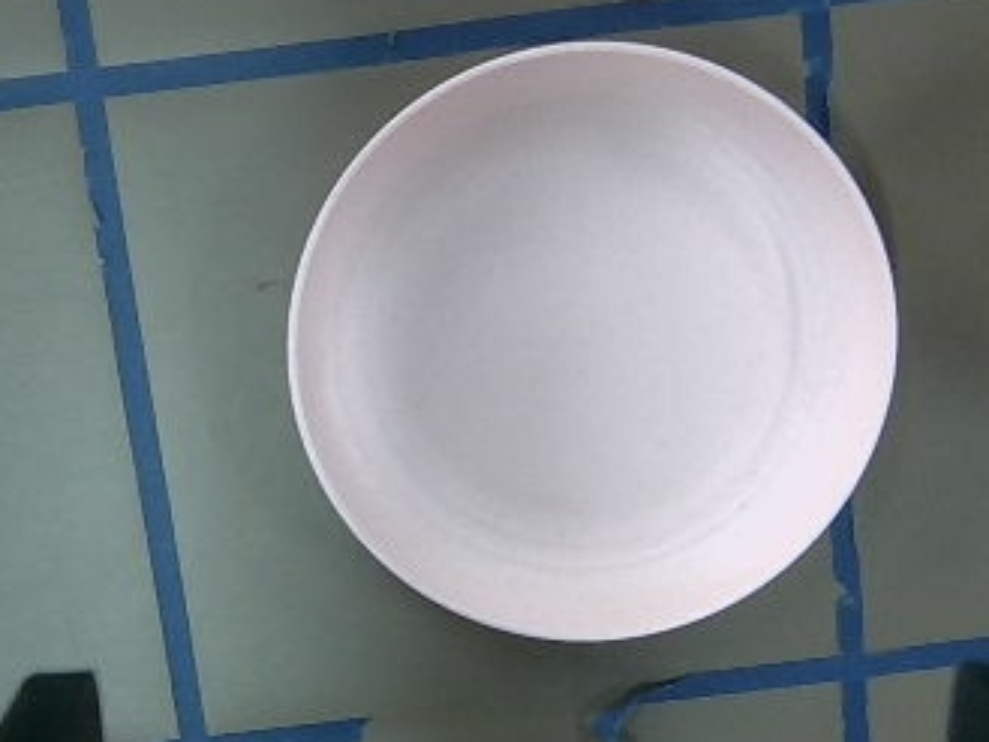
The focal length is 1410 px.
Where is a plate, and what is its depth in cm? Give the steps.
Location: (593, 337)
Edges: (290, 342), (897, 342)
Size in the image = 897 − 290 = 607 px
Real size ≈ 19.8 cm
Depth = focal length × real size ÷ size in the image = 1410 × 19.8 ÷ 607 = 46.0 cm
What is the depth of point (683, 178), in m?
0.47
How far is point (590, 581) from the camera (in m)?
0.49
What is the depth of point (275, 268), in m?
0.47
